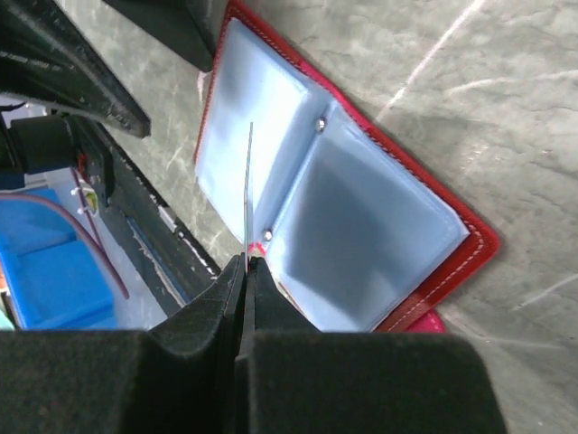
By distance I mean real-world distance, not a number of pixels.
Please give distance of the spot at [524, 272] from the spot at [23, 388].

131 mm

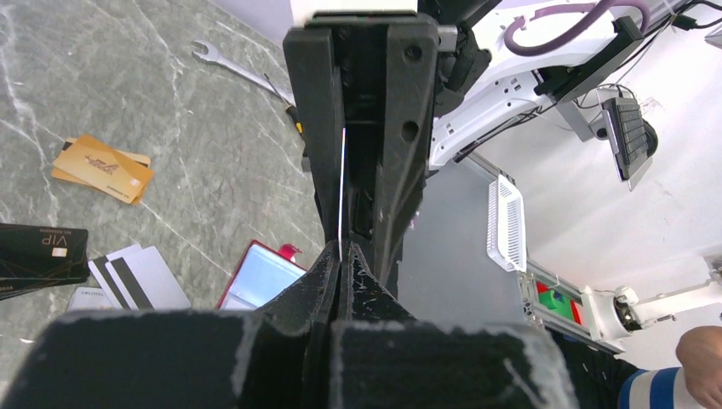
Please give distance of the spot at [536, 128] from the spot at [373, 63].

1130 mm

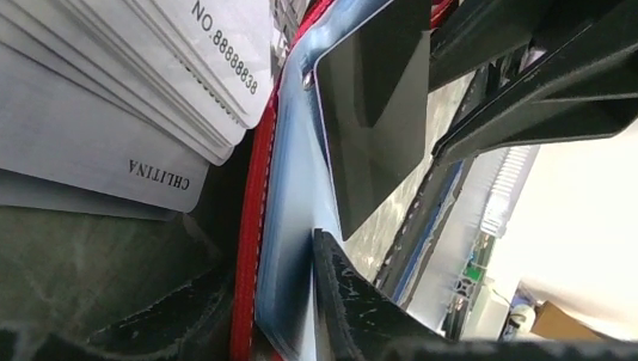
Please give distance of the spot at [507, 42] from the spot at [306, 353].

140 mm

